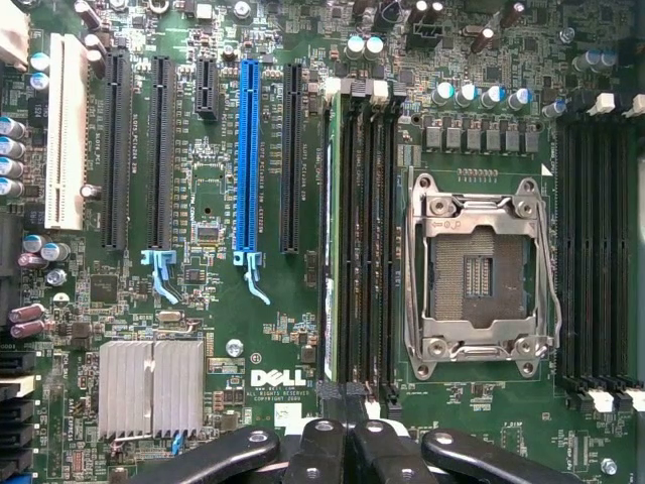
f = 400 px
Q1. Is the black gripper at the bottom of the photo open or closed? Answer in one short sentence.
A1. The gripper looks closed, with its fingertips together.

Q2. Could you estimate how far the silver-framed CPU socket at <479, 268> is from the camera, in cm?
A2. 20.2

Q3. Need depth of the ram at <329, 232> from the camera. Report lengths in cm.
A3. 18.2

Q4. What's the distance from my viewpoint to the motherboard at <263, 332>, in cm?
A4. 19.4

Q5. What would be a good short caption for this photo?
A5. Gripper above a green Dell motherboard

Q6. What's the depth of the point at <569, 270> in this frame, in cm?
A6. 20.7

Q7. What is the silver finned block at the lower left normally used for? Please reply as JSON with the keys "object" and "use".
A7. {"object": "heat sink", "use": "drawing heat away from a chip to keep it cool"}

